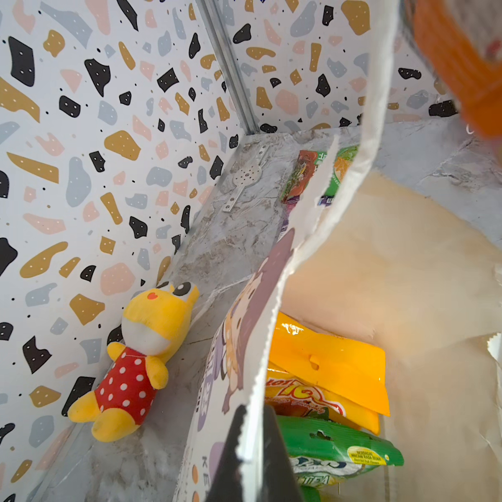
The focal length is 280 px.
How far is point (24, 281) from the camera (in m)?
0.361
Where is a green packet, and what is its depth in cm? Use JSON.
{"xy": [332, 452], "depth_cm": 18.3}
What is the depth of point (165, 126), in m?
0.526
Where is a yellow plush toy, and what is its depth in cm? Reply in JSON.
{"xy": [156, 319], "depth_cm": 37.0}
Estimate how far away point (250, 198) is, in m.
0.567
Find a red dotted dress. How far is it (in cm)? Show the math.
Pixel: (126, 391)
Opposite edges: (106, 376), (155, 395)
Size in pixels = √((155 − 106)² + (395 − 376)²) = 53 px
True size ≈ 6.8 cm
Distance = focal length × true size / size in pixels = 280 × 6.8 / 53 = 35.9 cm
